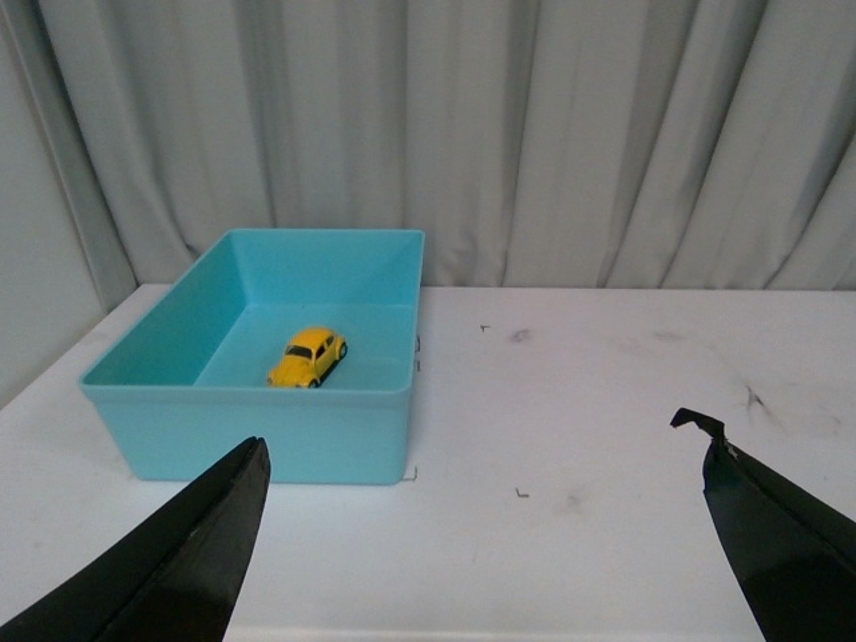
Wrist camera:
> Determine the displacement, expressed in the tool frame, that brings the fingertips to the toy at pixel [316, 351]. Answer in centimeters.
left: 11.3, then down: 20.0, then forward: 34.7
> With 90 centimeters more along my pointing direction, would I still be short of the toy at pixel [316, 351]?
no
